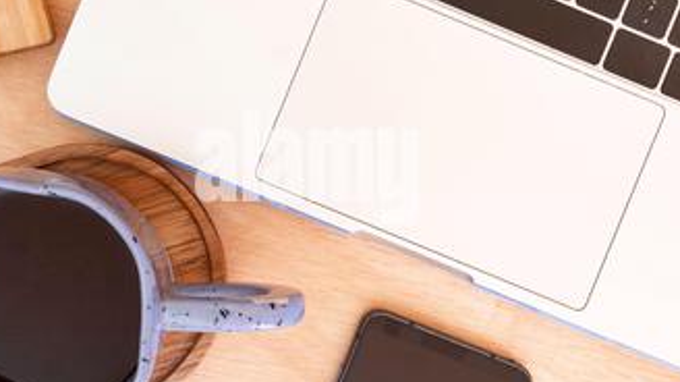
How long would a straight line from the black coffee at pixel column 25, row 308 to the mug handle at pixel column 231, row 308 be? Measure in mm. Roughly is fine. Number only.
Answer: 104
